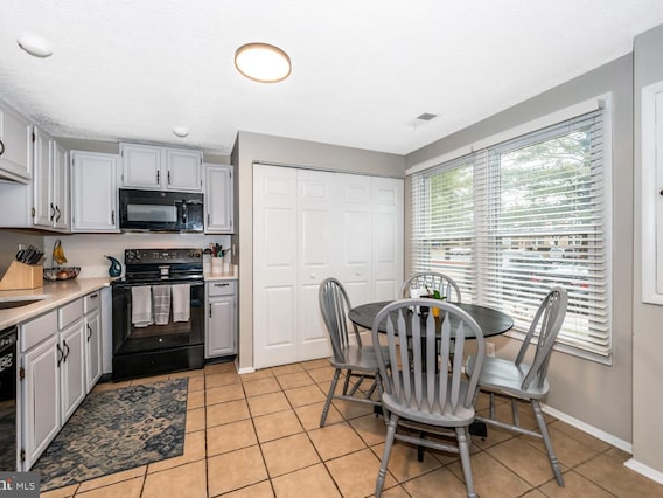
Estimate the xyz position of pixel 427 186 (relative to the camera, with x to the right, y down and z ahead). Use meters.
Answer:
(1.13, -0.73, 3.55)

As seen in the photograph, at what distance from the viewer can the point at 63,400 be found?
6.77 feet

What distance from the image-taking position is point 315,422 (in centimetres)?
219

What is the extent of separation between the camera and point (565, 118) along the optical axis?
2102 millimetres

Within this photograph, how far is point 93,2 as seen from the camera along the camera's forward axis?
1422 millimetres

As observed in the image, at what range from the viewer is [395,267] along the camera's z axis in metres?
3.80

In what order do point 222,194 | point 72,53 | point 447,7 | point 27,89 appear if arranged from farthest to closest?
point 222,194
point 27,89
point 72,53
point 447,7

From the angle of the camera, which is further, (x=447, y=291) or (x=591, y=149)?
(x=447, y=291)

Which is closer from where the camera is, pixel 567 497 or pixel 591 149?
pixel 567 497

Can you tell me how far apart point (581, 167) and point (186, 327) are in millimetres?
3589

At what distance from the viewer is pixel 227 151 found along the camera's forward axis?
370 centimetres

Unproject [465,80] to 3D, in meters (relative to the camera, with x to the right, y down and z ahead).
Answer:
(0.94, -1.18, 2.13)

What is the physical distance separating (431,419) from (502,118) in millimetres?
2462

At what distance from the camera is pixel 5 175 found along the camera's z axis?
2.12 metres

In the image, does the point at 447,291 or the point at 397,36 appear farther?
the point at 447,291

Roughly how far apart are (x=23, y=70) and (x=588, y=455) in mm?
4232

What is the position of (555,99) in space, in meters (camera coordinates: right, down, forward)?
(1.64, -1.09, 2.23)

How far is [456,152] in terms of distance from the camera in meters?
2.99

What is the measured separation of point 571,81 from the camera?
2122 millimetres

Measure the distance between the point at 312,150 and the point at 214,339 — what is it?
2.28 m

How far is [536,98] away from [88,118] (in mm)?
3746

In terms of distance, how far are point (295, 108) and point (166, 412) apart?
2619 millimetres

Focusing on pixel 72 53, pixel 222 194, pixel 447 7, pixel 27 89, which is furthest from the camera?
pixel 222 194
